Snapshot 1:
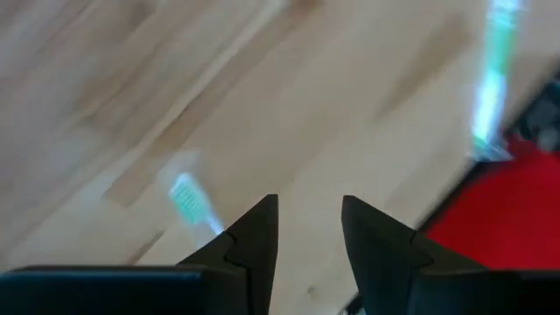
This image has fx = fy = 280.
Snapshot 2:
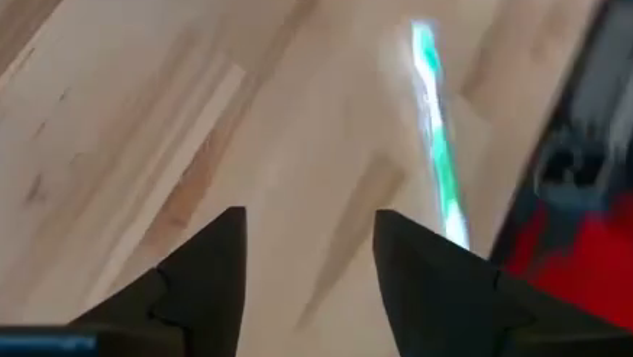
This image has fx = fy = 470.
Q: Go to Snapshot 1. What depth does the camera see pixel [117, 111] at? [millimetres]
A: Pixel [117, 111] sits about 152 millimetres away.
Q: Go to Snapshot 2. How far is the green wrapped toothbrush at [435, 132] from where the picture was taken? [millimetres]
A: It's roughly 317 millimetres from the lens.
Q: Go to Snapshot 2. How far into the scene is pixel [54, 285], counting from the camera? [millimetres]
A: 187 millimetres, roughly.
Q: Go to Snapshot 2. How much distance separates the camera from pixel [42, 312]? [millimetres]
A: I'd say 185 millimetres.
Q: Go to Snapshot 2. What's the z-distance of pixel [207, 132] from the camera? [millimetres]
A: Estimated at 224 millimetres.
